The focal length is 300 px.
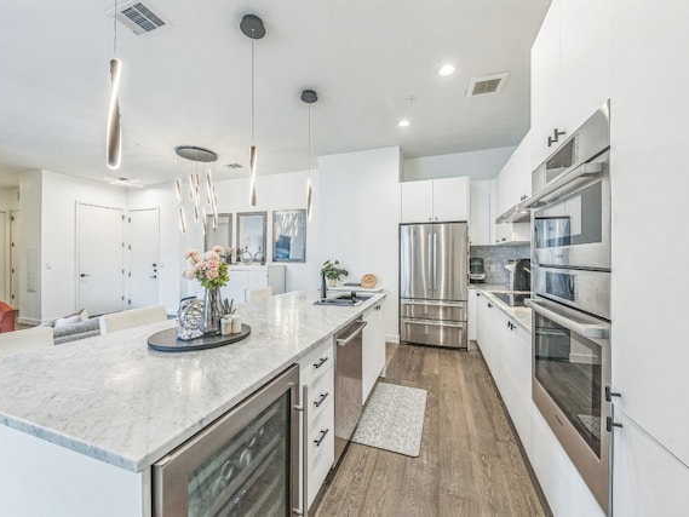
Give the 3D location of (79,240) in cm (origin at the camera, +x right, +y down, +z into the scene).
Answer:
(-562, -39, 611)

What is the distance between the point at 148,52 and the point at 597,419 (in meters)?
3.63

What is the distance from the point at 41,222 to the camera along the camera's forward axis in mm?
5487

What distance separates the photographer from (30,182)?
5.63m

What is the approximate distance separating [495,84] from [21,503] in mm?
4016

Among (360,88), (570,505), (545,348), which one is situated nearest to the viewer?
(570,505)

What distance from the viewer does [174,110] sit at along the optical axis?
11.2 feet

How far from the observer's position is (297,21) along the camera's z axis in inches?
84.1

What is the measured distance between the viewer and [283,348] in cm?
134

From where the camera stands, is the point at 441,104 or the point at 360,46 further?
the point at 441,104

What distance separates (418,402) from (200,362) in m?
2.14

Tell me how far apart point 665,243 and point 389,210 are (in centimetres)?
397

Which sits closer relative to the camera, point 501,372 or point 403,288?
point 501,372

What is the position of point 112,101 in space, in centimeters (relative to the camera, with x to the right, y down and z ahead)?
(-107, -72, 132)

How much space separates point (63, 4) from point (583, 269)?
3.37 m

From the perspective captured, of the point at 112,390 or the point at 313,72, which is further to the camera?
the point at 313,72

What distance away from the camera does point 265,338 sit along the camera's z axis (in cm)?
151

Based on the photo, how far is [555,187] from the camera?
1238mm

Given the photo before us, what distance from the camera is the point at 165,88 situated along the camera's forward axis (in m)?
2.95

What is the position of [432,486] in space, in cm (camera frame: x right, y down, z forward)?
(51, 132, 173)

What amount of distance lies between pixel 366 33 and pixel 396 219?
2.63 meters

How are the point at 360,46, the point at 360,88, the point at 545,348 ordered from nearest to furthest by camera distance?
the point at 545,348, the point at 360,46, the point at 360,88

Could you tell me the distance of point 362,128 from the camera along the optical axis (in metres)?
3.96
